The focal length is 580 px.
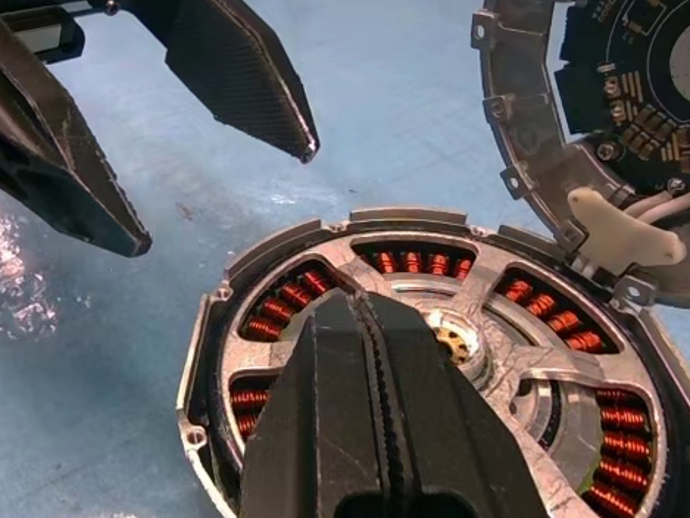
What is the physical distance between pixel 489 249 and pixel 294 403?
8.0 cm

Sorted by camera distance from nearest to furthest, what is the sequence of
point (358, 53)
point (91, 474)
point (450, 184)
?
1. point (91, 474)
2. point (450, 184)
3. point (358, 53)

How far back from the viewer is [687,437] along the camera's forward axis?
107 mm

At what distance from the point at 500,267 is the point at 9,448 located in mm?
119

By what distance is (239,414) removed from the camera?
0.10 m

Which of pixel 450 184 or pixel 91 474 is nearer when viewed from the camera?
pixel 91 474

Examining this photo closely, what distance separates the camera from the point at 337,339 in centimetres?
8.1

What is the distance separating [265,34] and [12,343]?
0.11 meters

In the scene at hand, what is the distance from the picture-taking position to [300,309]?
0.414ft

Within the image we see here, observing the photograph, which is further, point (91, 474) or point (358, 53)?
point (358, 53)

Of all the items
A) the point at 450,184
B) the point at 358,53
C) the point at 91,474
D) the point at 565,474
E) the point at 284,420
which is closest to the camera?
the point at 284,420

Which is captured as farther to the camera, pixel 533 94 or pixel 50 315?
pixel 50 315

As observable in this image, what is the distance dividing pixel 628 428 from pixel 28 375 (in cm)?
13.5

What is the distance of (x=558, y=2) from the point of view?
4.58 inches

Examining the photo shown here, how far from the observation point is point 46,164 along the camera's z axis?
0.10 metres

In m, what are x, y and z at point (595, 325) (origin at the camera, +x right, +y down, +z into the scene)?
(0.052, 0.014, 0.126)

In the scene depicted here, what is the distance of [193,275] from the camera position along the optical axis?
0.567 feet

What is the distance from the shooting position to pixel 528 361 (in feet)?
0.38

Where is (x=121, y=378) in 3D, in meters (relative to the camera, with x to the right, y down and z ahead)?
(-0.057, 0.030, 0.142)

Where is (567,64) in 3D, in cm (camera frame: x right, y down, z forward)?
(4.6, -4.1, 12.4)

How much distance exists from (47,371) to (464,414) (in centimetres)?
11.5

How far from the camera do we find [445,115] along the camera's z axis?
26.0cm

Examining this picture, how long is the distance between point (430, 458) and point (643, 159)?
8.5 cm
